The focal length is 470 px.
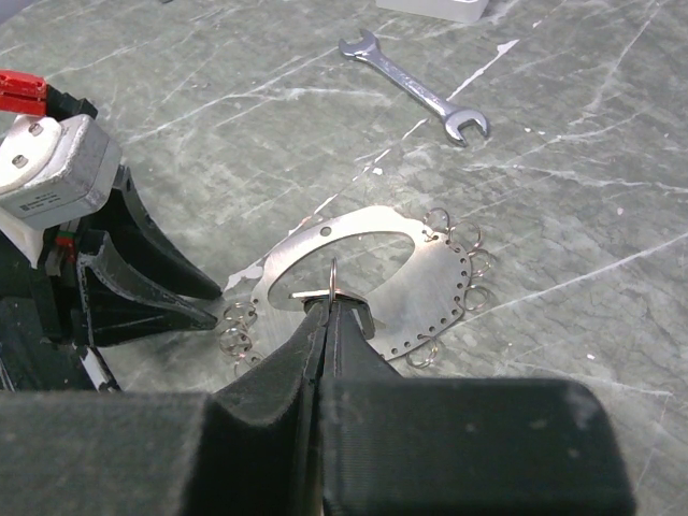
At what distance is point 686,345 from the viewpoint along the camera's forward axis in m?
0.278

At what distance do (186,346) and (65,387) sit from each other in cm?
9.8

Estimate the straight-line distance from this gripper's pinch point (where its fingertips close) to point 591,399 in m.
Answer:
0.118

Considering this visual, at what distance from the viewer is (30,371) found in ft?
1.180

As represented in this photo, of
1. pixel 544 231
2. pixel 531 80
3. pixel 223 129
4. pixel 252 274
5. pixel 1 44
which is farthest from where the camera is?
pixel 1 44

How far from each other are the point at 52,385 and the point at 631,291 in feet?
1.367

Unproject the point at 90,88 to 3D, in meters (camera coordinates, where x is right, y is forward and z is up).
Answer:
(-0.265, 0.488, 0.177)

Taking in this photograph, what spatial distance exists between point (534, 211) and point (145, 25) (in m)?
0.458

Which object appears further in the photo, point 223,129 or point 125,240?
point 223,129

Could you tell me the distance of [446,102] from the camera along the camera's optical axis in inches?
15.12

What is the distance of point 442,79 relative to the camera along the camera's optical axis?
15.76 inches

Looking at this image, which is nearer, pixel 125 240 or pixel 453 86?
pixel 125 240

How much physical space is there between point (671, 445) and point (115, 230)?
348mm

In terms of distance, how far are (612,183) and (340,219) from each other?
0.200 m

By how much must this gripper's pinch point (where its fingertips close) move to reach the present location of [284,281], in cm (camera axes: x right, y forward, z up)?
(-4.1, 20.1, 0.1)

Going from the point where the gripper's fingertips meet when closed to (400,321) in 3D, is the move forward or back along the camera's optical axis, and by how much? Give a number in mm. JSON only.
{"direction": "forward", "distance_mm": 170}

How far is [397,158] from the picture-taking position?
0.376 meters

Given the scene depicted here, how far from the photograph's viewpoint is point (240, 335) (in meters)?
0.340

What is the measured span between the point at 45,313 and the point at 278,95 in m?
0.270

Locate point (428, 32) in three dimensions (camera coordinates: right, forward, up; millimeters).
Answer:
(78, 426, 208)

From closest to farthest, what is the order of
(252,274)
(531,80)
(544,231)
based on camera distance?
(544,231), (252,274), (531,80)

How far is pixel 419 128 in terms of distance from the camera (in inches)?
15.12

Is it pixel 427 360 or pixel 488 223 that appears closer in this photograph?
pixel 427 360

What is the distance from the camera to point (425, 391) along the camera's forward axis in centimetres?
3.3

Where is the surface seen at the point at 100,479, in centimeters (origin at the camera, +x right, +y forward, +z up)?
(-1.6, 3.0, -1.4)

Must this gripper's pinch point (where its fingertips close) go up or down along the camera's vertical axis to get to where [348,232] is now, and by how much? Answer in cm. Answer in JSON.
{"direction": "up", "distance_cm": 3.7}

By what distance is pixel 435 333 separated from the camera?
1.023 ft
